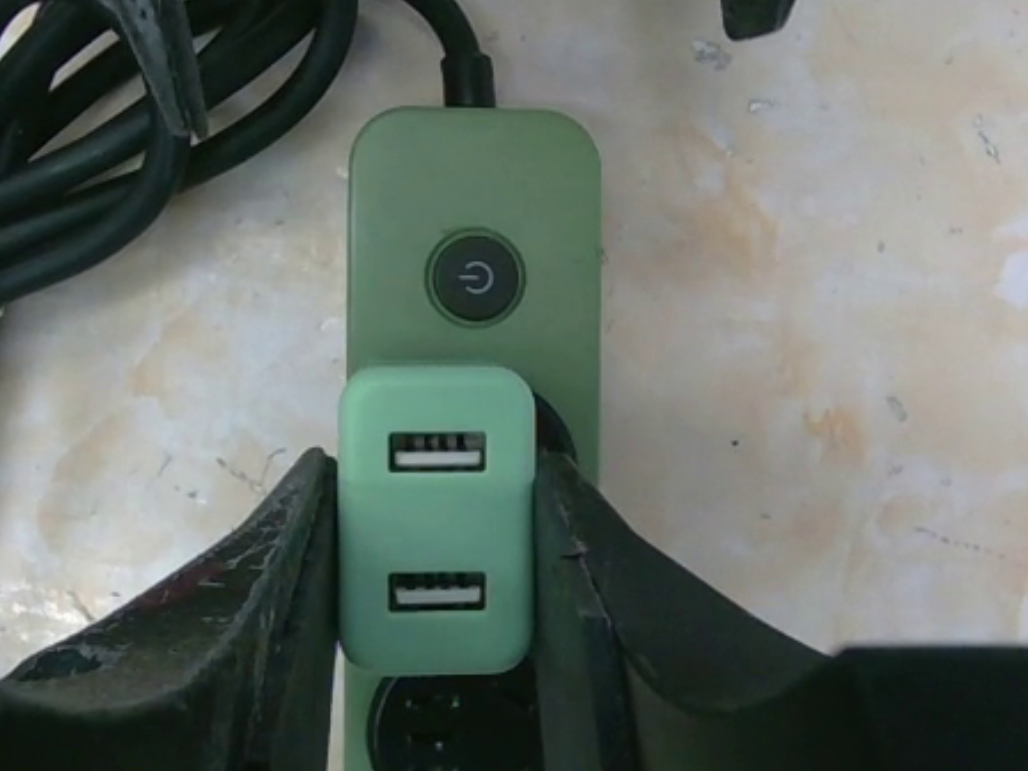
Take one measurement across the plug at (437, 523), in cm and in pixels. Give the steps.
Physical span: about 3.9 cm
Edges: (437, 365), (437, 673)
Apparent span = 673 - 365 = 308 px
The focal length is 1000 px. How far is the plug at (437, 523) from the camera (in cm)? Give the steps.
Depth = focal length * physical span / apparent span = 1000 * 3.9 / 308 = 12.7 cm
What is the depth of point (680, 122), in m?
0.21
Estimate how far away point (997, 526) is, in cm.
21.4
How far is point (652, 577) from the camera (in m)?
0.09
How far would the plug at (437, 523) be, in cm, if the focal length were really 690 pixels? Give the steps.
Depth = focal length * physical span / apparent span = 690 * 3.9 / 308 = 8.7 cm
